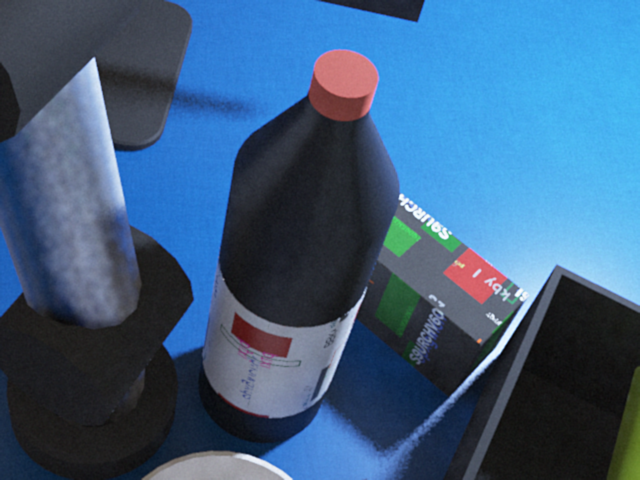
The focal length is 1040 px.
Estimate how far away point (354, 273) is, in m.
0.548
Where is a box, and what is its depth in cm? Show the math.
Position in the image: (437, 299)
Edge pixels: (388, 345), (467, 246)
Apparent span = sqrt((467 - 388)^2 + (345 - 246)^2) = 127 px
Real span: about 9.4 cm
Distance = focal length * real span / apparent span = 1040 * 9.4 / 127 = 77.0 cm
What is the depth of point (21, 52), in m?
0.394
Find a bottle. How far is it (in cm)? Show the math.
Position in the image: (296, 254)
Edge pixels: (222, 233), (377, 259)
Apparent span = sqrt((377 - 222)^2 + (259 - 233)^2) = 157 px
Real span: about 8.5 cm
Distance = focal length * real span / apparent span = 1040 * 8.5 / 157 = 56.3 cm
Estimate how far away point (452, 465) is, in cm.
69.1
